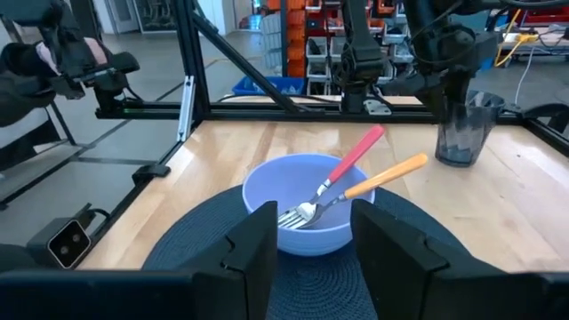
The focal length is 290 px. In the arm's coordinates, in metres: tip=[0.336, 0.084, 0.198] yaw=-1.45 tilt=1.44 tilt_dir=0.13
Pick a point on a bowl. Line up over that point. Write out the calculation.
Bowl: at (297, 236)
Going straight down, the gripper lands: below the image
Offset right in the image ≈ -0.006 m
Offset up in the image ≈ 0.123 m
Image right, in the arm's axes = (cos(yaw), sin(yaw)) = (cos(-1.45), sin(-1.45)) = (0.121, -0.993)
Image up, in the arm's axes = (-sin(yaw), cos(yaw)) = (0.993, 0.121)
Move = offset right × image right + offset up × image up = -0.006 × (0.121, -0.993) + 0.123 × (0.993, 0.121) = (0.121, 0.021) m
New position = tip + move = (0.336, 0.084) + (0.121, 0.021) = (0.457, 0.105) m
Length of the move = √(0.121² + 0.021²) = 0.123 m
Lined up before moving (within 0.02 m)? 0.123 ≥ 0.02, so no
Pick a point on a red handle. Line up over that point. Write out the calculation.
Red handle: at (356, 152)
Going straight down, the gripper lands: below the image
Offset right in the image ≈ 0.072 m
Offset up in the image ≈ 0.236 m
Image right, in the arm's axes = (cos(yaw), sin(yaw)) = (cos(-1.45), sin(-1.45)) = (0.121, -0.993)
Image up, in the arm's axes = (-sin(yaw), cos(yaw)) = (0.993, 0.121)
Move = offset right × image right + offset up × image up = 0.072 × (0.121, -0.993) + 0.236 × (0.993, 0.121) = (0.243, -0.043) m
New position = tip + move = (0.336, 0.084) + (0.243, -0.043) = (0.579, 0.041) m
Length of the move = √(0.243² + (-0.043)²) = 0.247 m
Lined up before moving (within 0.02 m)? 0.247 ≥ 0.02, so no
